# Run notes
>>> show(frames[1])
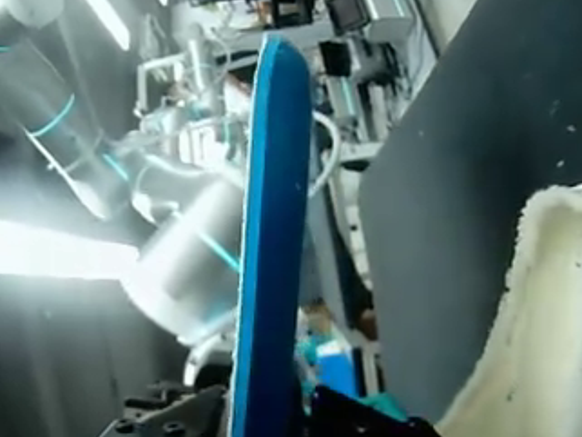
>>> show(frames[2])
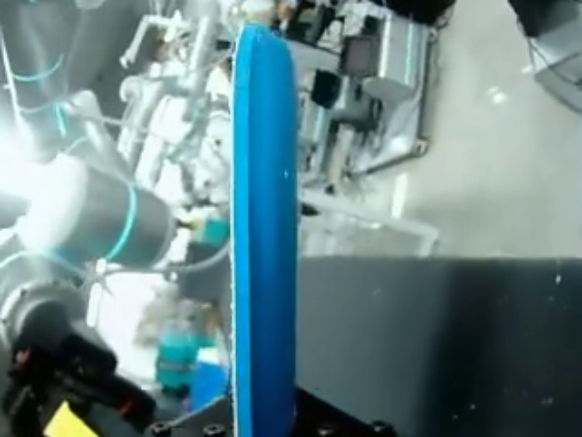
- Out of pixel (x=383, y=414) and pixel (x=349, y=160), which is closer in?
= pixel (x=383, y=414)
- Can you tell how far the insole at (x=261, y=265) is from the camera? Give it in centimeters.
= 6.8
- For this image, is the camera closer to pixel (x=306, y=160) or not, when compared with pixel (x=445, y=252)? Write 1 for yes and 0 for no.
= 0
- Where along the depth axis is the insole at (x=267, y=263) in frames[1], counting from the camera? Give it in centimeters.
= 7.6
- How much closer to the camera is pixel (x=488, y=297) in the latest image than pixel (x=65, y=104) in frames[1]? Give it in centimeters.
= 25.4
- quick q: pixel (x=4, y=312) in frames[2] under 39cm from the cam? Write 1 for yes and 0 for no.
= 1
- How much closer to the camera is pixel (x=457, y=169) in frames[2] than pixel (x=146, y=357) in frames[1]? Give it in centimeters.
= 327.2
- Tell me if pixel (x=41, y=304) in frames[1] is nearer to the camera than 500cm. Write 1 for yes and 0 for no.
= 1
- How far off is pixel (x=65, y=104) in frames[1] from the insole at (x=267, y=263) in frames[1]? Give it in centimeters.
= 56.4
